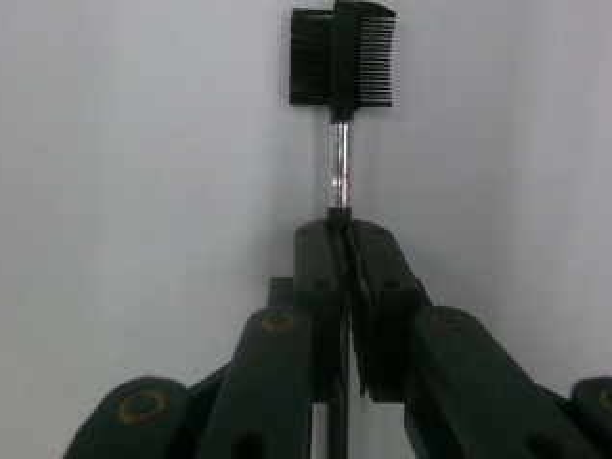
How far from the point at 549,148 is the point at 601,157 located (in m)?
0.02

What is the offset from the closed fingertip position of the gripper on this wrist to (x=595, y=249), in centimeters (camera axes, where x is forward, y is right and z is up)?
(0.4, 7.4, 0.2)

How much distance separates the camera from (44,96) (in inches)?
3.89

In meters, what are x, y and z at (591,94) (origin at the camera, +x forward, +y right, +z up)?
(0.112, 0.077, 0.036)

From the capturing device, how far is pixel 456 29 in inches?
4.20

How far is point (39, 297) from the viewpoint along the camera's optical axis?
10.4 centimetres

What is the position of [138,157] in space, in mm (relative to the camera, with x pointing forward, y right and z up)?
(102, -42, 18)

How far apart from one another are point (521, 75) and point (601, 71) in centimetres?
2.3

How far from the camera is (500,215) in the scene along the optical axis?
113 millimetres

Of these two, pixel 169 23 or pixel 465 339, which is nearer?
pixel 465 339

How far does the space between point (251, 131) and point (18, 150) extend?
2.24 inches

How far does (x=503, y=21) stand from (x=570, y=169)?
1.71 inches

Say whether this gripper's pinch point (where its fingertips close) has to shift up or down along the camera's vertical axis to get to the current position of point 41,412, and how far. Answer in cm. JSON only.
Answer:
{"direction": "down", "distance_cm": 4.0}

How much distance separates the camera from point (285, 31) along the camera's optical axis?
4.04 inches

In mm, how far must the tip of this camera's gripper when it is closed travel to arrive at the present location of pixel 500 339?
52

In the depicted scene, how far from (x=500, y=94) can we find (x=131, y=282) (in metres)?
0.11

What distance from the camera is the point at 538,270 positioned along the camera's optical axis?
0.12m

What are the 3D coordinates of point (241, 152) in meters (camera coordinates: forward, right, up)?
(0.105, -0.016, 0.020)

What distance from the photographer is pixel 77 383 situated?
0.351ft

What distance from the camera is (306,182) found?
0.11 meters

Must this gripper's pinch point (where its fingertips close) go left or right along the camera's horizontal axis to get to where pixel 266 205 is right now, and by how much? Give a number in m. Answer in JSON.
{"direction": "left", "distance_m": 0.018}

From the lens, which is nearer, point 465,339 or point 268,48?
point 465,339

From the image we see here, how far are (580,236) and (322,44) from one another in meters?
0.09

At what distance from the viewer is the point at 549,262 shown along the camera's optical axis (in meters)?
0.12

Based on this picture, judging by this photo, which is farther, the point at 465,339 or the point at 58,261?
the point at 58,261
